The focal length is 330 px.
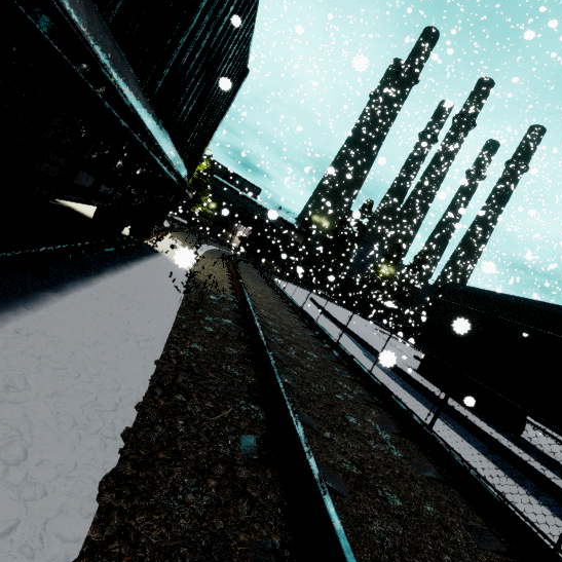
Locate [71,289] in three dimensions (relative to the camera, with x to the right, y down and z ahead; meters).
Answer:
(-1.68, 0.07, 2.73)

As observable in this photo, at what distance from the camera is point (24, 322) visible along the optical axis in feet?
6.47

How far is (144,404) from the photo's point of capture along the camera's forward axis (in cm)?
203

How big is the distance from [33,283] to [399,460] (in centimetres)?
340

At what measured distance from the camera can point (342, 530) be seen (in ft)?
4.50

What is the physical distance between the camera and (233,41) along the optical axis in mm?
4422

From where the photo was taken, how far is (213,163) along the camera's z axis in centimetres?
4636

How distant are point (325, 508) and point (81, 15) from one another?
2303 millimetres

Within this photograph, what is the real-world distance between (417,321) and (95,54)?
55453 millimetres

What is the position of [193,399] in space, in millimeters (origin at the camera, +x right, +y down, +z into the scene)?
(-590, 807, 2286)

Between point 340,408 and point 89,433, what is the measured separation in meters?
2.68

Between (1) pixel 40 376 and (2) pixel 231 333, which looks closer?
(1) pixel 40 376

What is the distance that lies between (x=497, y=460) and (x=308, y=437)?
24.6ft

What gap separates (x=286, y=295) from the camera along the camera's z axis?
38.6 ft

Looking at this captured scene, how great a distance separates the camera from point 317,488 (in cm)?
157

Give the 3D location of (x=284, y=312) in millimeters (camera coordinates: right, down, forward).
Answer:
(102, 825, 8530)

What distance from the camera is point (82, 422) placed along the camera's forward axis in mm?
1573

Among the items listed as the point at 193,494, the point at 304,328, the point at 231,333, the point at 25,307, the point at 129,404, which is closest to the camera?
the point at 193,494

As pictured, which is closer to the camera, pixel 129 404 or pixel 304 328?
pixel 129 404

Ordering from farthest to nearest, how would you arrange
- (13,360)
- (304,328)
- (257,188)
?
1. (257,188)
2. (304,328)
3. (13,360)

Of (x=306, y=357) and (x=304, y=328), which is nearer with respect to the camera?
(x=306, y=357)

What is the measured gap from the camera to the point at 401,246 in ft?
190

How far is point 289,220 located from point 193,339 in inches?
2082
